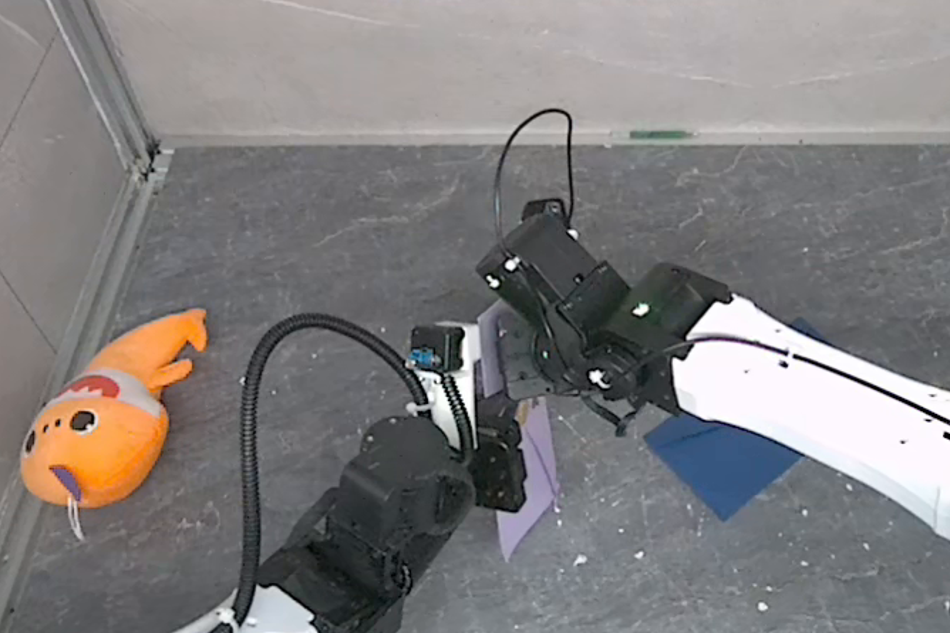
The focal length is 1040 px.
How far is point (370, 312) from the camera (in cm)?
108.1
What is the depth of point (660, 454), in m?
0.97
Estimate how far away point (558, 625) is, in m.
0.87
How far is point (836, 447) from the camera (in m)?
0.57
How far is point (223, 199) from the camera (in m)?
1.18
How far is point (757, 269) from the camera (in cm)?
111.9
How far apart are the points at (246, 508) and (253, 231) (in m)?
0.58
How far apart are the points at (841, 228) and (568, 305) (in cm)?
57.6
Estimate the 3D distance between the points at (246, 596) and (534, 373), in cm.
26.8
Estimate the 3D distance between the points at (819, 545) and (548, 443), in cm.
25.8
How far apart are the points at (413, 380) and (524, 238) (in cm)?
13.8
